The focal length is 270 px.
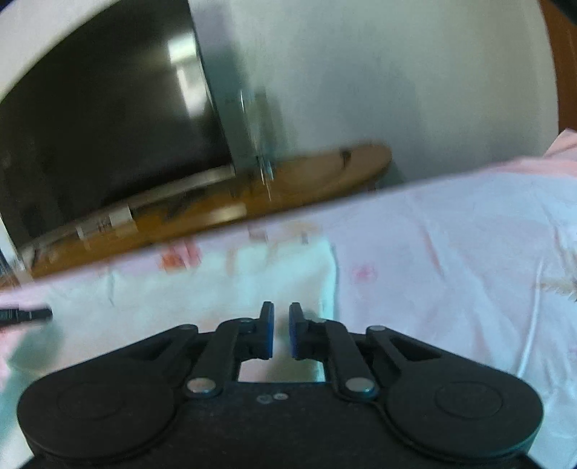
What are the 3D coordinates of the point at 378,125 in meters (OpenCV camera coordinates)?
(0.371, -0.456, 0.915)

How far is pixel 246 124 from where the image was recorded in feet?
2.631

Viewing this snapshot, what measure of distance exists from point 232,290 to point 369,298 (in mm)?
121

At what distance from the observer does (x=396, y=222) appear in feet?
0.928

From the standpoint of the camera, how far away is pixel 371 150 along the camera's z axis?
2.815 feet

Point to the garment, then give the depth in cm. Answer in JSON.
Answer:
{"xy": [216, 289], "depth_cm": 24.9}

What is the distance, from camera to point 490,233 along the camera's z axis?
219 millimetres

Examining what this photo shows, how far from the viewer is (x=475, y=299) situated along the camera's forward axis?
0.162 meters

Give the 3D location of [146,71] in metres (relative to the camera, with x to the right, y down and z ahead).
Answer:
(-0.379, -0.486, 0.577)

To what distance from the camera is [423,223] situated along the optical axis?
0.268m

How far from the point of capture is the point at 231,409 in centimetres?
4.9

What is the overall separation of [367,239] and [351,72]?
2.782 ft

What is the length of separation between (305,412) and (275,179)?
2.597 feet

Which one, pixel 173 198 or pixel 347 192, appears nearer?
pixel 347 192

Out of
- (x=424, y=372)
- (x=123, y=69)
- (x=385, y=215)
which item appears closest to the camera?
(x=424, y=372)

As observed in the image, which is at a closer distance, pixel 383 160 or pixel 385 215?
pixel 385 215

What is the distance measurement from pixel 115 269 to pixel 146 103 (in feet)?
1.780

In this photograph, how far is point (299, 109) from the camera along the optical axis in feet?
2.910
